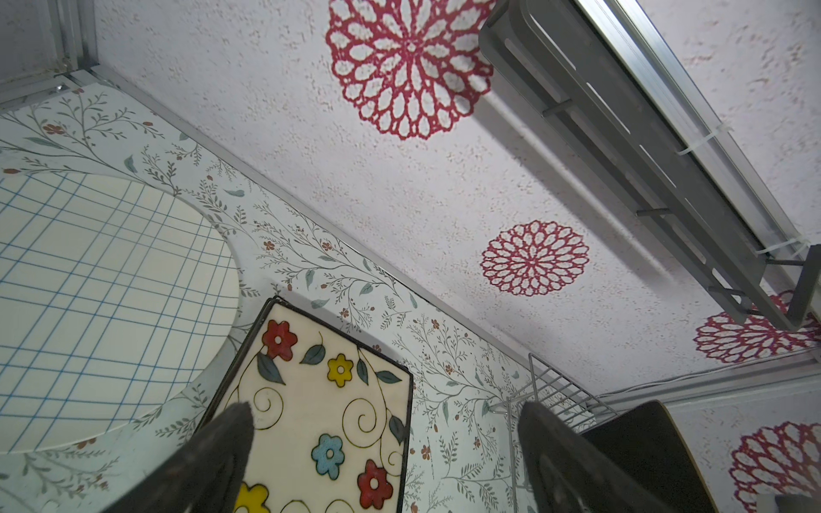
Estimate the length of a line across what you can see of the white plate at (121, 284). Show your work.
True size ≈ 25.2 cm
Opposite edges: (119, 178), (119, 426)
Apparent size = 426 - 178 = 248 px
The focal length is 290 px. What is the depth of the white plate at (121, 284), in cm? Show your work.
Depth = focal length × true size / apparent size = 290 × 25.2 / 248 = 29.5 cm
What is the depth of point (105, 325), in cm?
27.1
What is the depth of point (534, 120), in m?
0.368
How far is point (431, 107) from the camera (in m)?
0.381
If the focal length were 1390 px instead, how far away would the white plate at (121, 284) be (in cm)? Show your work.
Depth = focal length × true size / apparent size = 1390 × 25.2 / 248 = 141.2 cm
